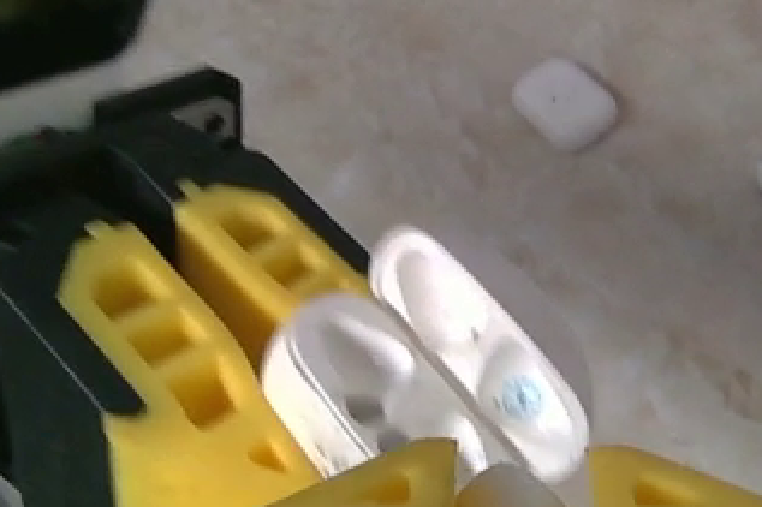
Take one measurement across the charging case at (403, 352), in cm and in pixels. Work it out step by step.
Physical size ≈ 5.0 cm
Opposite edges: (268, 349), (583, 358)
Size in pixels = sqrt((583 - 268)^2 + (358 - 349)^2) = 315 px
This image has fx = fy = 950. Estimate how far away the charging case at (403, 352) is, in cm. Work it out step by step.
Depth = focal length * physical size / size in pixels = 950 * 5.0 / 315 = 15.1 cm
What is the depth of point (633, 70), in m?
0.574
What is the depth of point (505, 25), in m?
0.615
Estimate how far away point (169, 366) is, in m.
0.152
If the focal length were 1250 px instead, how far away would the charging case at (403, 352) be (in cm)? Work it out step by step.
Depth = focal length * physical size / size in pixels = 1250 * 5.0 / 315 = 19.8 cm
